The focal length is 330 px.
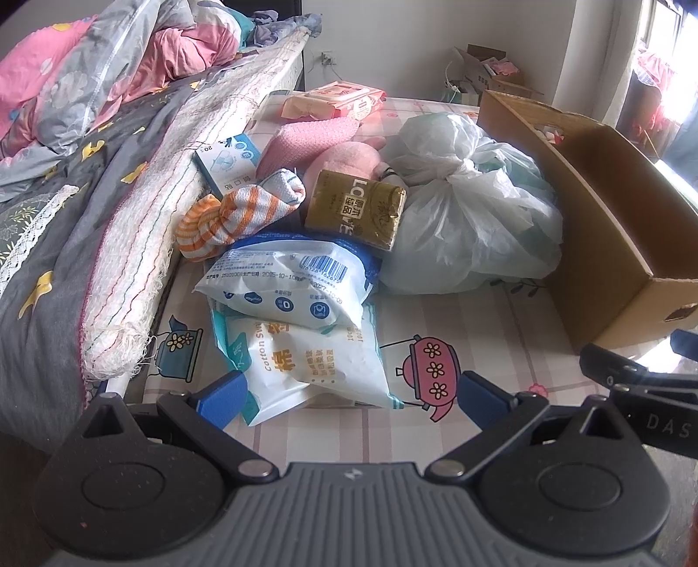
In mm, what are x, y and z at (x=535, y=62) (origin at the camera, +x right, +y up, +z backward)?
(1047, 1359, -1274)

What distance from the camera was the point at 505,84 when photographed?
1.338 m

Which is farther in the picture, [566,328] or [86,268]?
[566,328]

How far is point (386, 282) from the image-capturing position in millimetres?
291

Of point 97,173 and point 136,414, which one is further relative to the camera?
point 97,173

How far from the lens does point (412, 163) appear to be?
295mm

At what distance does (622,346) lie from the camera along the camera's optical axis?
10.22 inches

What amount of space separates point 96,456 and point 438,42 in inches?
88.40

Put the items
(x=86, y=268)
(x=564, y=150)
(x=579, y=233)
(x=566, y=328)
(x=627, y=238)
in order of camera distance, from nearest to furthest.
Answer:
(x=627, y=238), (x=86, y=268), (x=579, y=233), (x=566, y=328), (x=564, y=150)

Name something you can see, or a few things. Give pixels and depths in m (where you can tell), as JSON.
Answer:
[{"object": "blue-and-white pack", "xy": [288, 284], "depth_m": 0.230}, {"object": "bed", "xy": [66, 196]}, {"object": "gold tissue pack", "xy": [356, 210], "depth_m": 0.258}, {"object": "white cotton-pad pack", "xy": [306, 362], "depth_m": 0.221}, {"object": "tied white plastic bag", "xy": [463, 210], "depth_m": 0.258}]

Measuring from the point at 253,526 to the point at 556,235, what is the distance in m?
0.313

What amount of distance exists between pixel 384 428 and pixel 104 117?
106.0cm

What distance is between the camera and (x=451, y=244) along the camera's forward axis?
255 mm

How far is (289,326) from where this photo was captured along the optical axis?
23.5 centimetres

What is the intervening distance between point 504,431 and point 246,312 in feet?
0.708

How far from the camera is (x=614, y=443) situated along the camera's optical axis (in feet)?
0.180

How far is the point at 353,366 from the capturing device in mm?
220

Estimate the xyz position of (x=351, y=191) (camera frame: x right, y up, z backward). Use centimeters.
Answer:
(-0.1, 8.8, -25.8)
